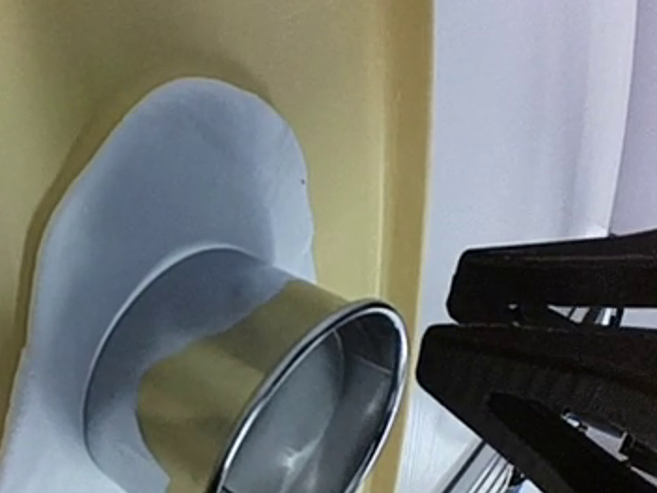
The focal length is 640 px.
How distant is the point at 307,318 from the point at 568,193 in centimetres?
34.1

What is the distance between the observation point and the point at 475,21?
0.217 meters

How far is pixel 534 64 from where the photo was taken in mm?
282

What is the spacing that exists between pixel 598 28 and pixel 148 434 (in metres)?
0.393

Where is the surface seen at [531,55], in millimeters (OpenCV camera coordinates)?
(95, -86, 275)

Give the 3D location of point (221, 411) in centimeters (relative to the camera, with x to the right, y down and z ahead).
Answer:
(-1.6, 2.5, 9.4)

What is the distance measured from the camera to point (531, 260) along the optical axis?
0.378 ft

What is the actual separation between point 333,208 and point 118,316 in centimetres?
7.2

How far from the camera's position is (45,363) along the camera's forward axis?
10.0 centimetres

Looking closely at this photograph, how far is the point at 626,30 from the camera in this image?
0.471 metres

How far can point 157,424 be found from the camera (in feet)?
0.326

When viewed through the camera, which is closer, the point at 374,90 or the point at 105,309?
the point at 105,309

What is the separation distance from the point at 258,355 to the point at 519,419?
0.050 meters

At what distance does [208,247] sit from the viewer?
123mm

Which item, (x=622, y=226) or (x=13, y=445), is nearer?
(x=13, y=445)

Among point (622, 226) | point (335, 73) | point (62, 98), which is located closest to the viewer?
point (62, 98)

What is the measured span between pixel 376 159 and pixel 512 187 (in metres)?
0.140

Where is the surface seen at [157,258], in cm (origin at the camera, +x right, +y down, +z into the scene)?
(-3.1, 0.2, 11.4)

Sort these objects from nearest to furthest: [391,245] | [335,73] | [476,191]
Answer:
[335,73]
[391,245]
[476,191]

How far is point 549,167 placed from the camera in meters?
0.344

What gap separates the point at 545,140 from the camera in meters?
0.326

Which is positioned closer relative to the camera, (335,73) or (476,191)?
(335,73)

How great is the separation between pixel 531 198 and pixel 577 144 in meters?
0.092
